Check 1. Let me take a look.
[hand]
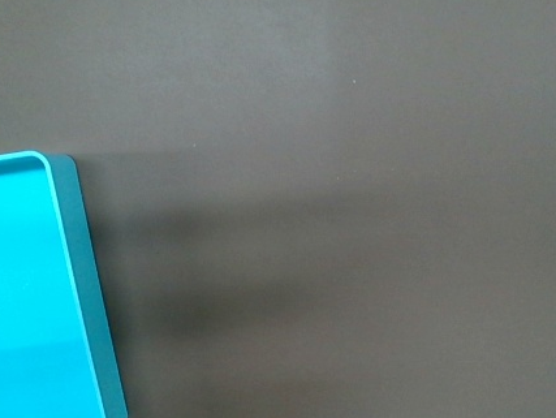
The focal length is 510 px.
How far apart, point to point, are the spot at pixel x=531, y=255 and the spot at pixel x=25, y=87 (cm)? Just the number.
54.3

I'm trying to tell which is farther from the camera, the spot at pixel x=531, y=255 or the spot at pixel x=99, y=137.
spot at pixel x=531, y=255

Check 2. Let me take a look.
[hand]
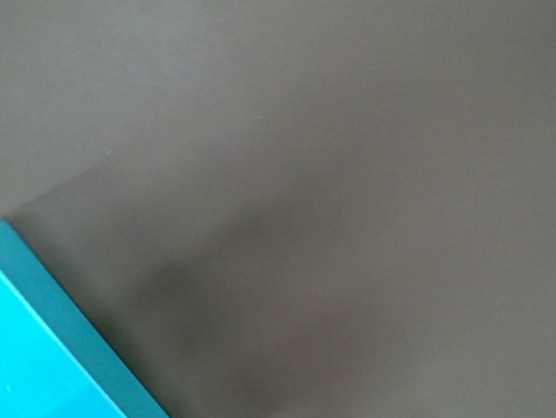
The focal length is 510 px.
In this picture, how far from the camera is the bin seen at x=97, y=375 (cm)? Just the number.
42.6

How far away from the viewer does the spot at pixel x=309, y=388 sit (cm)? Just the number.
56.6

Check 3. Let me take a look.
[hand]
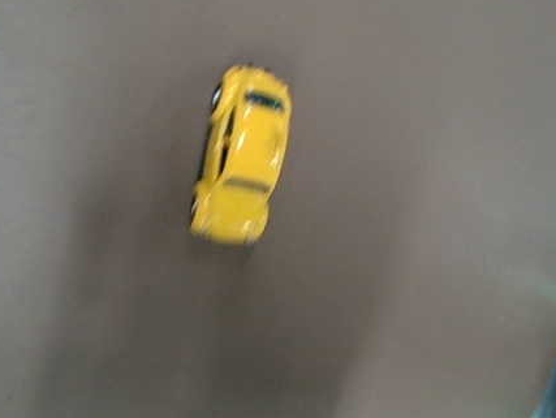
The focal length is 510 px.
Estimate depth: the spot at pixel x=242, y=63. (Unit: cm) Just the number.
32.2

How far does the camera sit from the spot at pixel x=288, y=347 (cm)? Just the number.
36.2

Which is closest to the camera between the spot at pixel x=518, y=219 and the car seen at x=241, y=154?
car seen at x=241, y=154

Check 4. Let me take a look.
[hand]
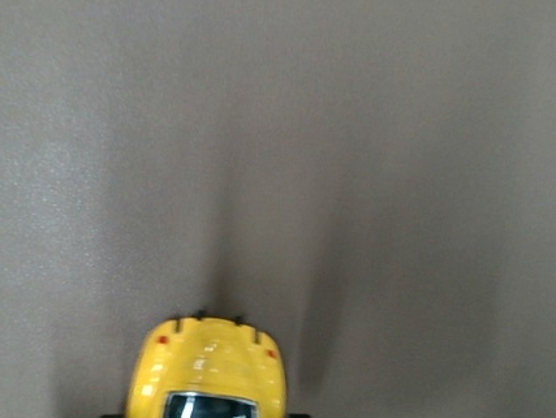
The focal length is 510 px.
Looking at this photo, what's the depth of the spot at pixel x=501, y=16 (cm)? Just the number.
17.3

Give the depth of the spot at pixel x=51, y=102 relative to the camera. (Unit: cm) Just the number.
15.0

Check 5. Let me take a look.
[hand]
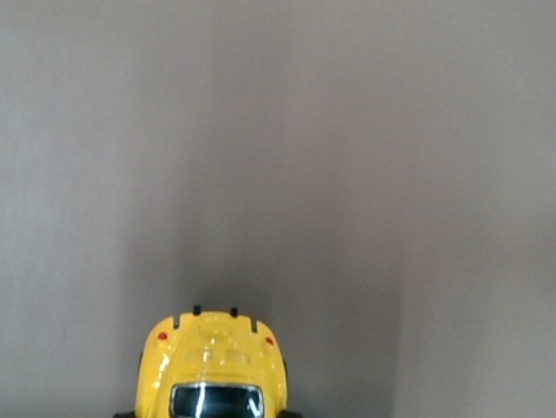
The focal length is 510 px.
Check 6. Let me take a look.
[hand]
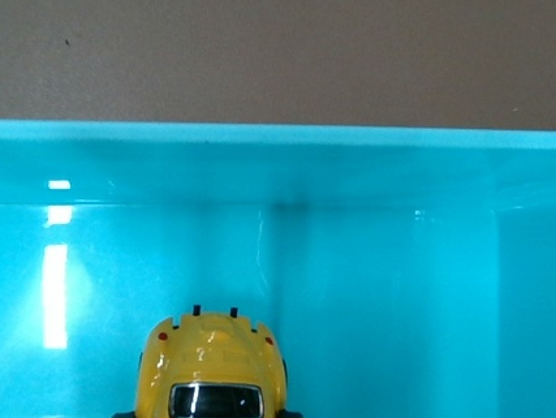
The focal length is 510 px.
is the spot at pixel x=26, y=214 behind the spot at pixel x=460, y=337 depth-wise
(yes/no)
no

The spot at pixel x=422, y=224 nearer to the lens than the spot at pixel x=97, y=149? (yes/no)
no

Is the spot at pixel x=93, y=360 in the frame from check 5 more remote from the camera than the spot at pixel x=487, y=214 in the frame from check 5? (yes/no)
no

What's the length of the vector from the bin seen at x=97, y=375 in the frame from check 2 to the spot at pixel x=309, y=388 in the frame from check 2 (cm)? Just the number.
24.8

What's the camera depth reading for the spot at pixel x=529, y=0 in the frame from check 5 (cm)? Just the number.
40.6

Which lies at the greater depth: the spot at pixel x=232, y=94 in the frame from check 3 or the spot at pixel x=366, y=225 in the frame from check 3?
spot at pixel x=366, y=225 in the frame from check 3

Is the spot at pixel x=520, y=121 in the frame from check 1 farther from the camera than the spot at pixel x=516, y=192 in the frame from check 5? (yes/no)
yes

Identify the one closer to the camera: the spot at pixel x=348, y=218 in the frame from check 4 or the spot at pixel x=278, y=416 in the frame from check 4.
spot at pixel x=278, y=416 in the frame from check 4

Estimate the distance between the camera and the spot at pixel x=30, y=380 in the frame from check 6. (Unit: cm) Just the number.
19.1

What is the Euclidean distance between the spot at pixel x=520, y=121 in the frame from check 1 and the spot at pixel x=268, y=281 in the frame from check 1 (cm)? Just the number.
29.8

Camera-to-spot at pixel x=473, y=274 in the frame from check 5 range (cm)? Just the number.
39.2

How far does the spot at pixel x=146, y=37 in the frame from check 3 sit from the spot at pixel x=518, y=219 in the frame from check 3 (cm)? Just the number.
32.9

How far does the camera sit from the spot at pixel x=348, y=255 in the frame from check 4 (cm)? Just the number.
16.6

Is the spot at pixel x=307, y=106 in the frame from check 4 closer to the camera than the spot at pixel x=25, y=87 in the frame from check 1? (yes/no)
yes

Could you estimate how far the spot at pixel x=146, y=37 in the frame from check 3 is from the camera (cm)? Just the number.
29.7

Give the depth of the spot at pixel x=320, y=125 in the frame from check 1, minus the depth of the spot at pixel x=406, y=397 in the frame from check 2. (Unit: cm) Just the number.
-8.9

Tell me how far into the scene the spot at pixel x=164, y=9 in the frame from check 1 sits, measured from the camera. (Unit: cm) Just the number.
47.1

